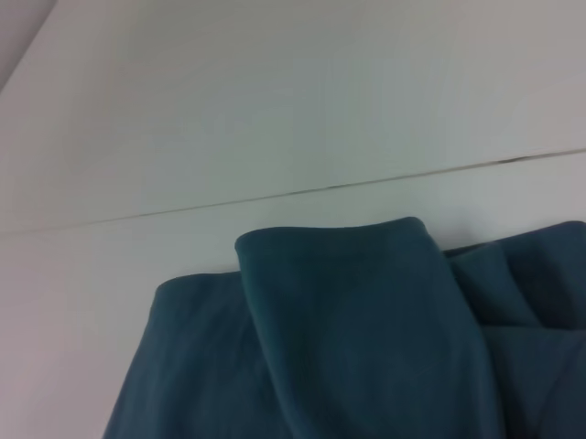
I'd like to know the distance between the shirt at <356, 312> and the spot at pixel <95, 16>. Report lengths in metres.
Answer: roughly 0.687 m
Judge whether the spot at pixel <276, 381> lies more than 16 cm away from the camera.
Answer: Yes
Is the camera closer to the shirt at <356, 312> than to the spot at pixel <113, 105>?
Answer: Yes
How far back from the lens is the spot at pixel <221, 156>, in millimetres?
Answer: About 449 mm from the camera.
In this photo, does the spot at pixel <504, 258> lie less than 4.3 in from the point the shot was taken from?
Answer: No
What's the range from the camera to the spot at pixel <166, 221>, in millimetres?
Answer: I'd say 437 mm.
